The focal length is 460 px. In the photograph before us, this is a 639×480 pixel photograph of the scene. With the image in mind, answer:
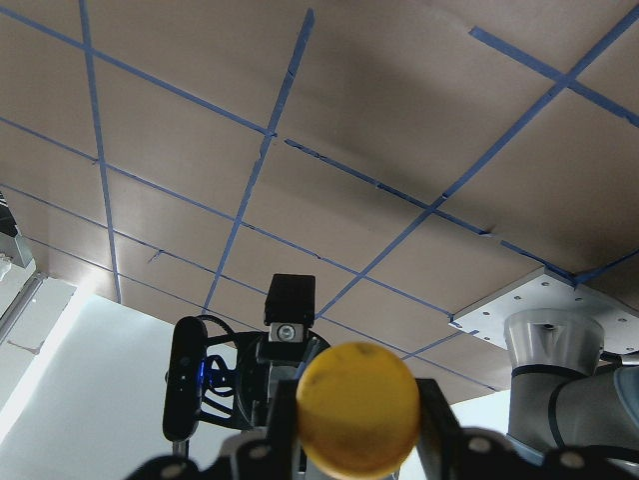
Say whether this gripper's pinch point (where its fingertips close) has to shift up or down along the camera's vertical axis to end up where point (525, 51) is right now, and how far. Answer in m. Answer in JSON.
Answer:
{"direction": "up", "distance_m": 0.227}

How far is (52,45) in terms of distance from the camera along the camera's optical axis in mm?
572

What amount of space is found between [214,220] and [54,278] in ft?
2.678

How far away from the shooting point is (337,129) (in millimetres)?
559

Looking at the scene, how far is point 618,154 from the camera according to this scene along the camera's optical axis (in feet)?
1.571

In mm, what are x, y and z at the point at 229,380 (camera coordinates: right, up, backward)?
(-67, -102, -339)

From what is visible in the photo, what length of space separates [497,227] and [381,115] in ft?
0.765

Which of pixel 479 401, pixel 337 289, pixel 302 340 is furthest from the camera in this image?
pixel 479 401

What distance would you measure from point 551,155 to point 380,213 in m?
0.240

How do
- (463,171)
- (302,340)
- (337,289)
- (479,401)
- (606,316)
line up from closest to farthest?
(302,340) < (463,171) < (606,316) < (337,289) < (479,401)

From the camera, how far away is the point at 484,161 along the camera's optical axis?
53.5 cm

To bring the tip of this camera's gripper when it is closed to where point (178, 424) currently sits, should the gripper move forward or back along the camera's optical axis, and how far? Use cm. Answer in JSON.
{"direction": "forward", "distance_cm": 16.9}

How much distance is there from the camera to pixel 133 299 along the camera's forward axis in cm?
129.3

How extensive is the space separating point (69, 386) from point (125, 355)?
26.0 centimetres

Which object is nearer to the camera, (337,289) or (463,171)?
(463,171)

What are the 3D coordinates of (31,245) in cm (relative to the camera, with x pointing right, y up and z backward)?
(-72.8, -1.4, -116.2)

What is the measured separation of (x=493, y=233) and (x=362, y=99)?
0.890ft

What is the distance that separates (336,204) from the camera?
68.2 centimetres

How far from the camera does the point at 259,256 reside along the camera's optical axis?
883mm

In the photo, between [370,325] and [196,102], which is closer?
[196,102]

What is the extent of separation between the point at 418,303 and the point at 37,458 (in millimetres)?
1883

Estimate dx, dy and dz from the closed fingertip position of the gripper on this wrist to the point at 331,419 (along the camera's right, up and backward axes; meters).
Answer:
(-0.009, 0.007, 0.030)

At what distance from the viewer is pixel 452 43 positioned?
1.412ft

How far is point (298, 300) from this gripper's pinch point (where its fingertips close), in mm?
110

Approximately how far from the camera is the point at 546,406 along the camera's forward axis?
25.39 inches

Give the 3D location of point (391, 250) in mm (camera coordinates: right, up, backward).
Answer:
(112, -17, -743)

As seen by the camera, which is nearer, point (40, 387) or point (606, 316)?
point (606, 316)
